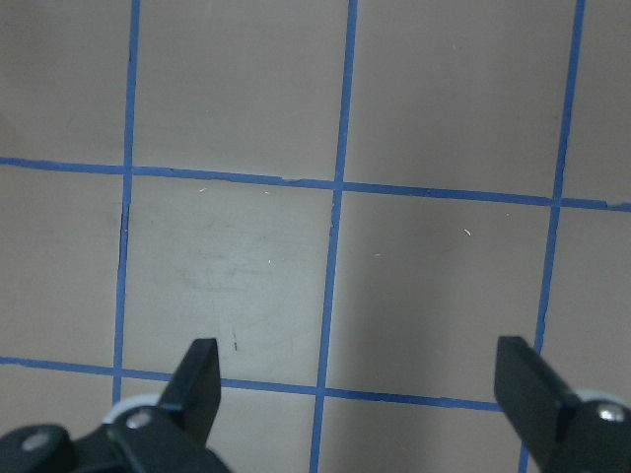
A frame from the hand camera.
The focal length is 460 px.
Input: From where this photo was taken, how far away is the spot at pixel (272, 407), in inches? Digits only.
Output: 21.1
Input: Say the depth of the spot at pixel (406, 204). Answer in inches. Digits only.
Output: 20.1
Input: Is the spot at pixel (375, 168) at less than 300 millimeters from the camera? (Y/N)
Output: N
